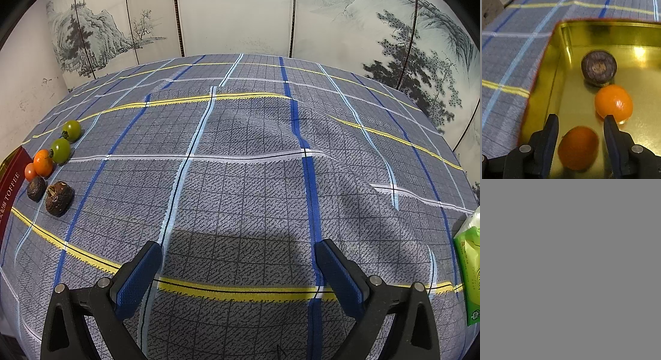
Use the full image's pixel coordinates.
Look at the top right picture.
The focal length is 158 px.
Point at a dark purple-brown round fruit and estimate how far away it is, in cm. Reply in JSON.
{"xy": [598, 68], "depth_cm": 16.9}
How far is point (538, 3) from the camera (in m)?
0.334
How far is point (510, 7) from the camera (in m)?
0.344
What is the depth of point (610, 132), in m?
0.094
